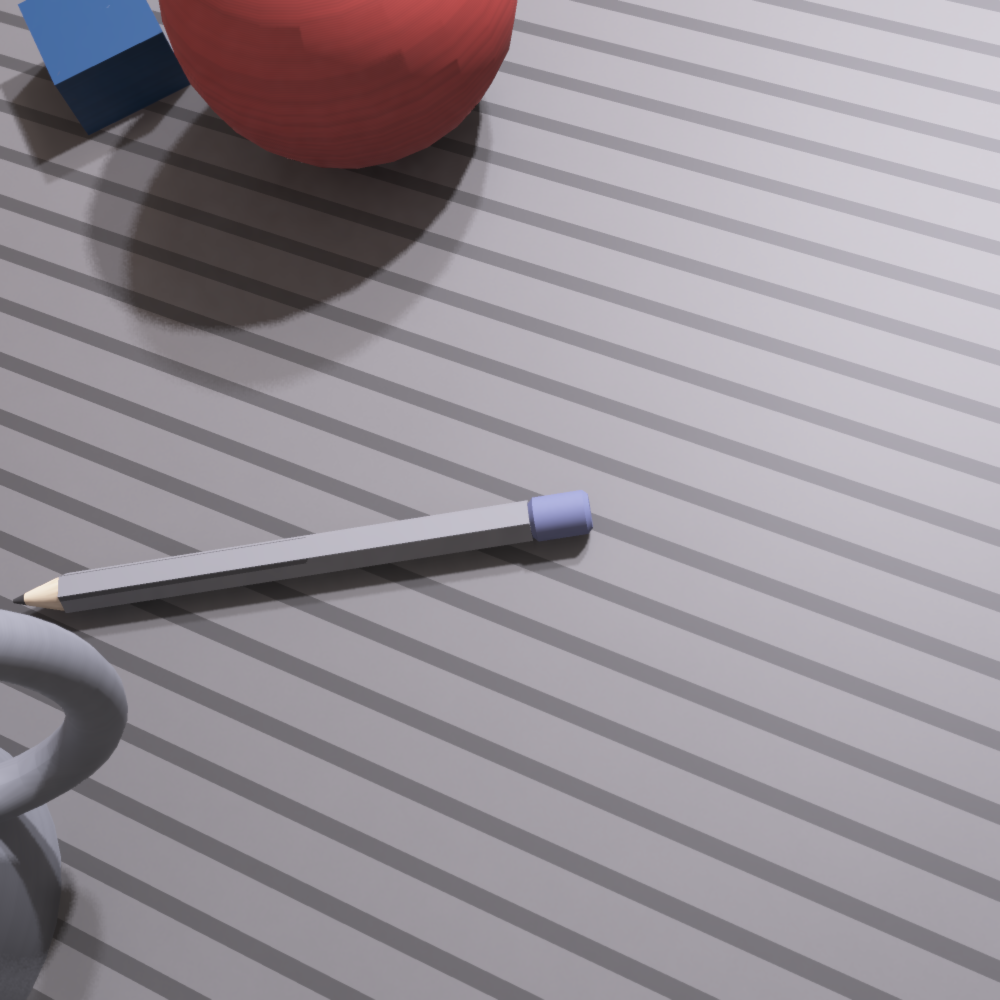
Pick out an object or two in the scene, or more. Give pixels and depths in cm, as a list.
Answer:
- pencil (317, 553): 25.7 cm

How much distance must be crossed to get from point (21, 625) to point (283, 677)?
0.263ft

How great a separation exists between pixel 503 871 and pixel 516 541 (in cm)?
6.2

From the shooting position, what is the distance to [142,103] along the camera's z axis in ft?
1.046

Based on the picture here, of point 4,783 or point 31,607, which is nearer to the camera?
point 4,783

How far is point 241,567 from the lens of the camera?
258 millimetres

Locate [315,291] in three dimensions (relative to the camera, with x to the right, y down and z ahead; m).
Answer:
(-0.041, -0.047, 0.291)

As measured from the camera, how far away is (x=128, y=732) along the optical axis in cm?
25.7

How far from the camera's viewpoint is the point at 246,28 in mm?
250

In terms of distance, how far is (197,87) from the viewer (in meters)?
0.274

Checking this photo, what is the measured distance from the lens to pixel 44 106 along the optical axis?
0.325 m

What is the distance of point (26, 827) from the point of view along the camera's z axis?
0.239m

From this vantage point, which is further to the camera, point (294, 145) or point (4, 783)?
point (294, 145)

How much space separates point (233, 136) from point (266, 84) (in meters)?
0.059

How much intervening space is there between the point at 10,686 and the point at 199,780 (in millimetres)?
47

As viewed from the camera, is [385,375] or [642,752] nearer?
[642,752]

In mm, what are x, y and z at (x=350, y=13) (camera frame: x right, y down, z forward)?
(-28, -92, 246)

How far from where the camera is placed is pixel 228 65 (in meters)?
0.257
